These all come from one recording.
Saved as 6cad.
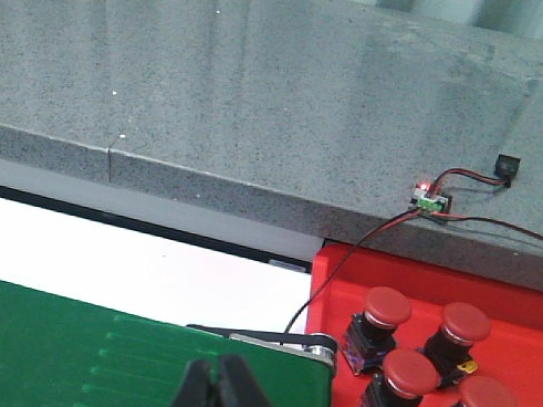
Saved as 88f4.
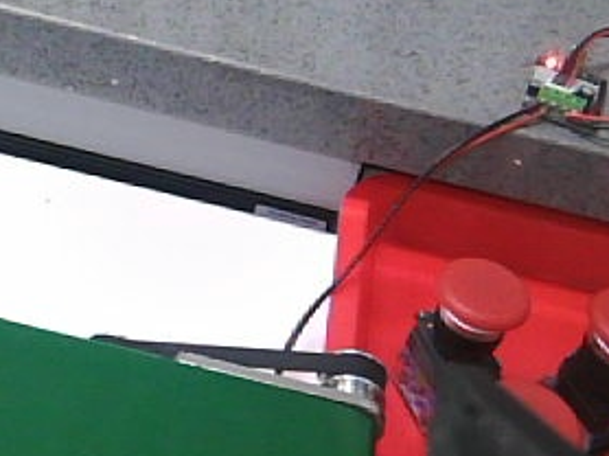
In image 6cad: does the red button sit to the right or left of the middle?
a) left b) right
b
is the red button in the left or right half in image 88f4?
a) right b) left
a
